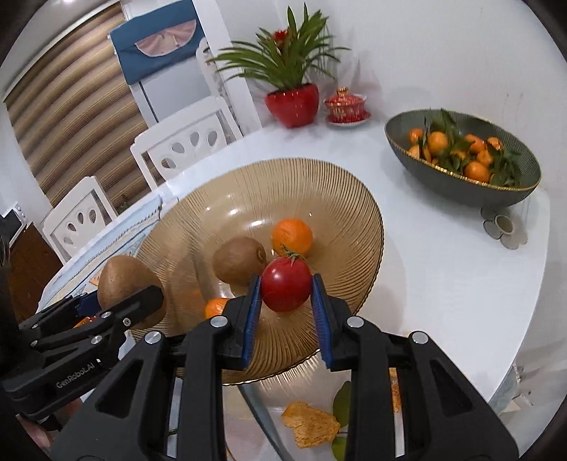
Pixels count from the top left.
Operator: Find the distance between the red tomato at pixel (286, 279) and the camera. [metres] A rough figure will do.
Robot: The estimated depth of the red tomato at pixel (286, 279) from the camera is 0.11 m.
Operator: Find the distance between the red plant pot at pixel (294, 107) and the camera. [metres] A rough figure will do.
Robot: The estimated depth of the red plant pot at pixel (294, 107) from the camera is 0.52 m.
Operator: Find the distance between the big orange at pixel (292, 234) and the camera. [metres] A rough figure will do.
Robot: The estimated depth of the big orange at pixel (292, 234) from the camera is 0.22 m.
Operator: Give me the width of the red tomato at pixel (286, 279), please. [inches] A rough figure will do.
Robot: Measured across, the red tomato at pixel (286, 279) comes to 1 in.
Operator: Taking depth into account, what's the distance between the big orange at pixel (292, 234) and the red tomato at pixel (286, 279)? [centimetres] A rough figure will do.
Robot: The straight-line distance between the big orange at pixel (292, 234) and the red tomato at pixel (286, 279) is 12 cm.
